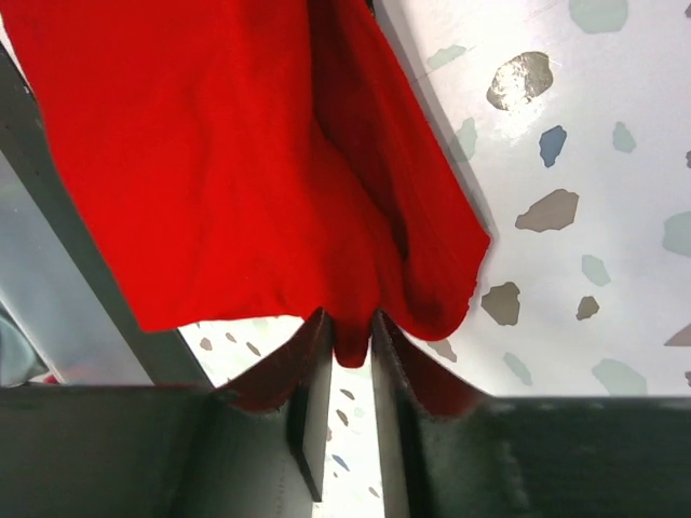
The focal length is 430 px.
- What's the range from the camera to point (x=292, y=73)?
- 124 mm
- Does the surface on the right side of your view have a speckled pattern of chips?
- Yes, it is a pale surface dotted with grey, brown, green and blue chips.
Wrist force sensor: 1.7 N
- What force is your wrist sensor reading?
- 1.7 N
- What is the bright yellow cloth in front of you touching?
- The cloth is red, not yellow, and its lower edge is between your gripper's jaws.
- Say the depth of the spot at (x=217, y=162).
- 175 mm
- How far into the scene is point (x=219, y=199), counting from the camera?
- 183 mm
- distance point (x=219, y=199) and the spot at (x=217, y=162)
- 16 mm
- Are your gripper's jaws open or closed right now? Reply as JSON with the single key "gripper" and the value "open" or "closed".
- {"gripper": "closed"}
